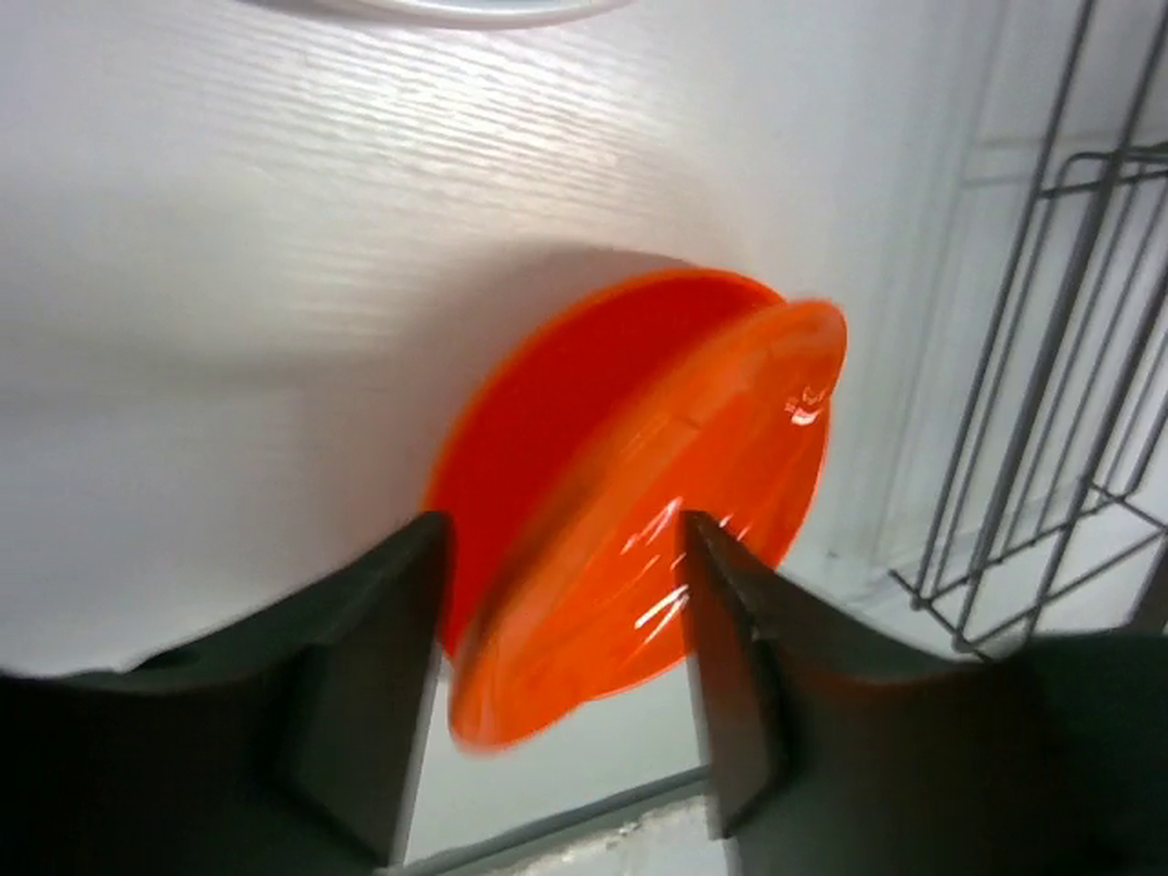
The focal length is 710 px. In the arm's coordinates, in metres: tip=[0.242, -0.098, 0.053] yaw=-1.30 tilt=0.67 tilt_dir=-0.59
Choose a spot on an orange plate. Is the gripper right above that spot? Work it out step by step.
Orange plate: at (594, 356)
Spot straight below the gripper: (473, 442)
Gap right in the image ≈ 0.033 m
Gap up in the image ≈ 0.019 m
Image right, in the arm's axes = (cos(yaw), sin(yaw)) = (cos(-1.30), sin(-1.30)) = (0.267, -0.964)
Image up, in the arm's axes = (-sin(yaw), cos(yaw)) = (0.964, 0.267)
Move = gap right * image right + gap up * image up = 0.033 * (0.267, -0.964) + 0.019 * (0.964, 0.267) = (0.027, -0.027) m
Target = tip + move = (0.242, -0.098) + (0.027, -0.027) = (0.269, -0.125) m
Distance to move = sqrt(0.027^2 + (-0.027)^2) = 0.038 m
Lined up (within 0.02 m)? 0.038 >= 0.02, so no
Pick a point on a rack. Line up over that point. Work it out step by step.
Rack: at (1088, 415)
Spot straight below the gripper: (473, 442)
Gap right in the image ≈ 0.357 m
Gap up in the image ≈ -0.078 m (measured in the arm's xy plane; from this camera angle, the point appears above the landing spot)
Image right, in the arm's axes = (cos(yaw), sin(yaw)) = (cos(-1.30), sin(-1.30)) = (0.267, -0.964)
Image up, in the arm's axes = (-sin(yaw), cos(yaw)) = (0.964, 0.267)
Move = gap right * image right + gap up * image up = 0.357 * (0.267, -0.964) + (-0.078) * (0.964, 0.267) = (0.020, -0.365) m
Target = tip + move = (0.242, -0.098) + (0.020, -0.365) = (0.262, -0.463) m
Distance to move = sqrt(0.020^2 + (-0.365)^2) = 0.366 m
Lined up before moving (within 0.02 m)? 0.366 >= 0.02, so no
